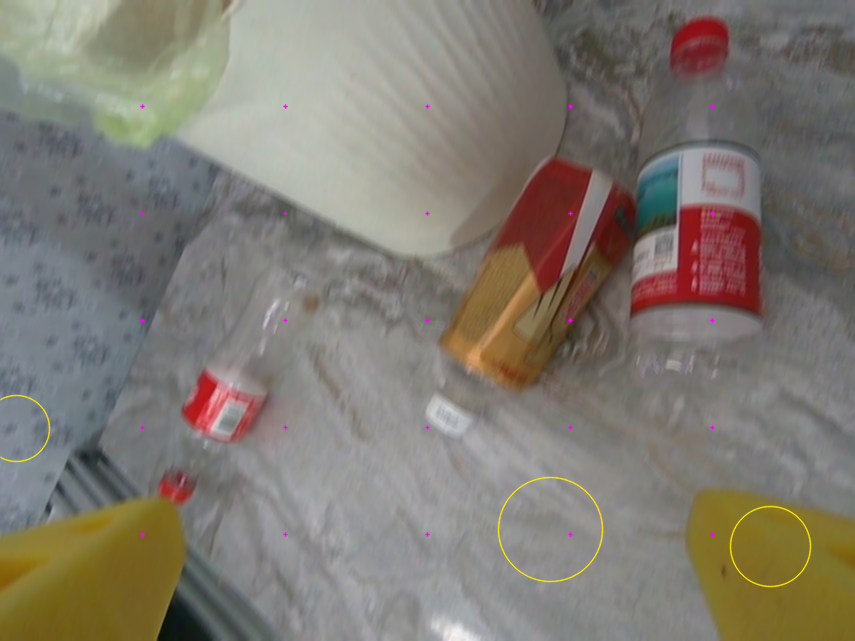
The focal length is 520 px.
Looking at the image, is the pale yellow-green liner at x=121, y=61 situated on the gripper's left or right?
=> left
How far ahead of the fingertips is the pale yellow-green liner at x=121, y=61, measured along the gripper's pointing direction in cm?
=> 16.2 cm
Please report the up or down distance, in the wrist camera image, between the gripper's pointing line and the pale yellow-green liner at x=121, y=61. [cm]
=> up 7.8 cm
